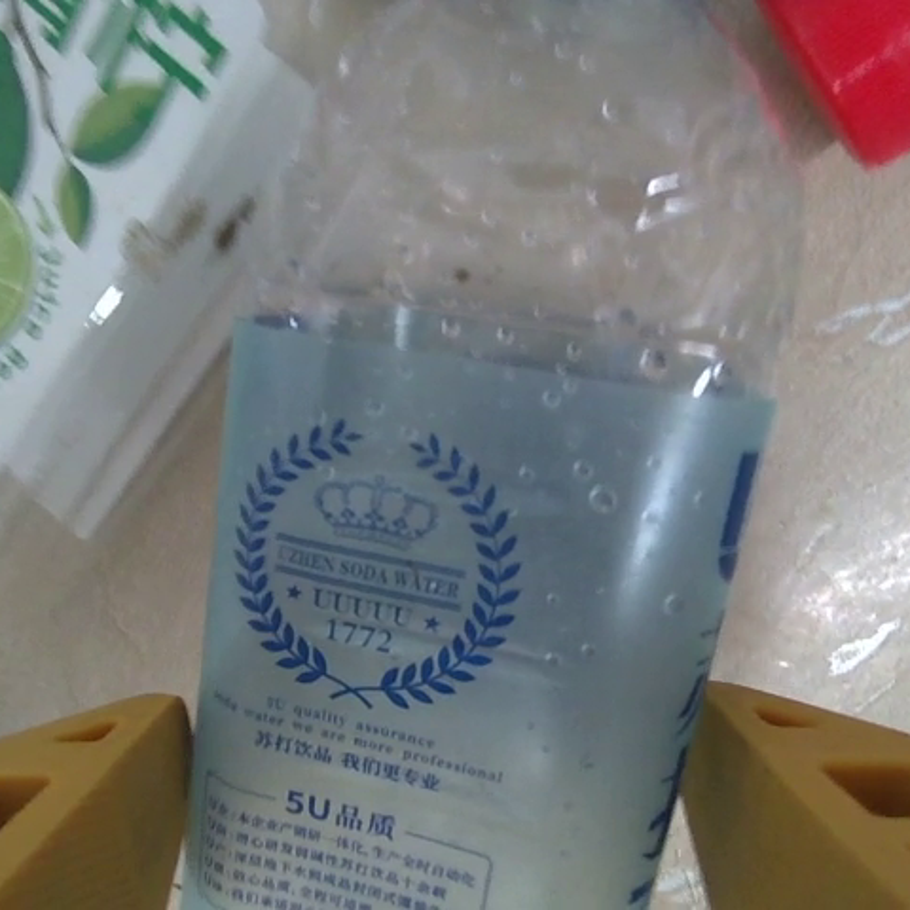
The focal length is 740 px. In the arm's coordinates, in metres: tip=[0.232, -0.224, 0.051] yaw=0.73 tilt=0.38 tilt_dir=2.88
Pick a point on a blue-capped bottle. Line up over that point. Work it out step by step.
Blue-capped bottle: pixel (526, 687)
Spot straight below the gripper: (429, 720)
Offset right in the picture ≈ 0.013 m
Offset up in the picture ≈ 0.015 m
Picture right, in the arm's axes = (cos(yaw), sin(yaw)) = (cos(0.73), sin(0.73)) = (0.745, 0.667)
Picture up, in the arm's axes = (-sin(yaw), cos(yaw)) = (-0.667, 0.745)
Move = offset right × picture right + offset up × picture up = 0.013 × (0.745, 0.667) + 0.015 × (-0.667, 0.745) = (0.000, 0.020) m
New position = tip + move = (0.232, -0.224) + (0.000, 0.020) = (0.232, -0.204) m
Distance to move = √(0.000² + 0.020²) = 0.02000 m
Lined up before the move (within 0.02 m)? 0.02000 ≥ 0.02, so no
